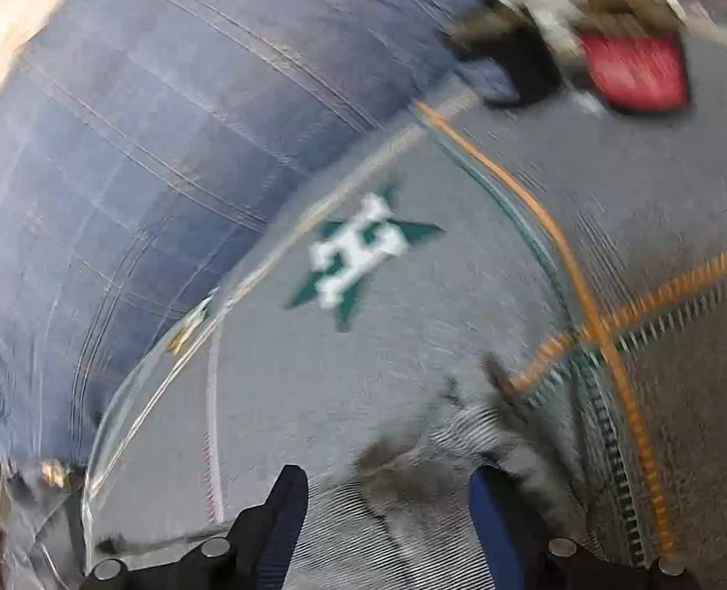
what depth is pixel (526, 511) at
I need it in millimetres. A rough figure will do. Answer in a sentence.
From where the picture was taken, pixel (526, 511) is about 76 millimeters away.
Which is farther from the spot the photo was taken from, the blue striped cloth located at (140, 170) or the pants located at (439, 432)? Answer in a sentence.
Checking the blue striped cloth located at (140, 170) against the pants located at (439, 432), the farther from the camera turns out to be the blue striped cloth.
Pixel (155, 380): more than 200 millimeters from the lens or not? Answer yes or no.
Yes
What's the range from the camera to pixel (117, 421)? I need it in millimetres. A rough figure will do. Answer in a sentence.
In camera coordinates, pixel (117, 421) has a depth of 415 millimeters.
